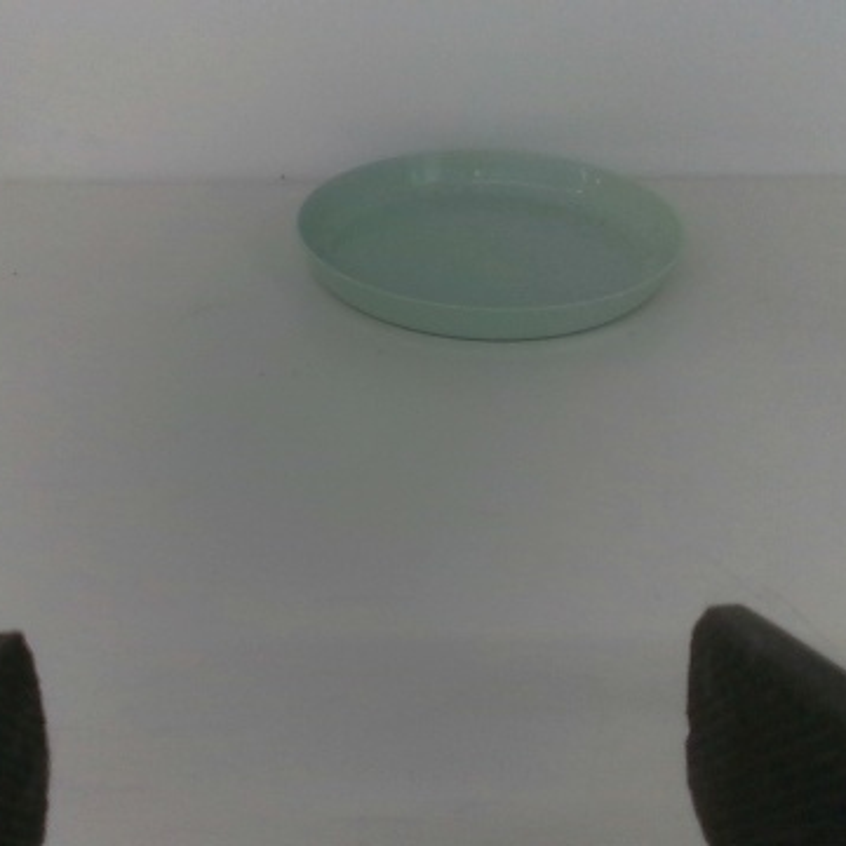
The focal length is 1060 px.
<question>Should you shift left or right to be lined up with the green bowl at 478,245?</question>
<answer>Right</answer>
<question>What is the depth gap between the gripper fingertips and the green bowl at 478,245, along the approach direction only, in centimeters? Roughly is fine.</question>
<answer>44 centimeters</answer>
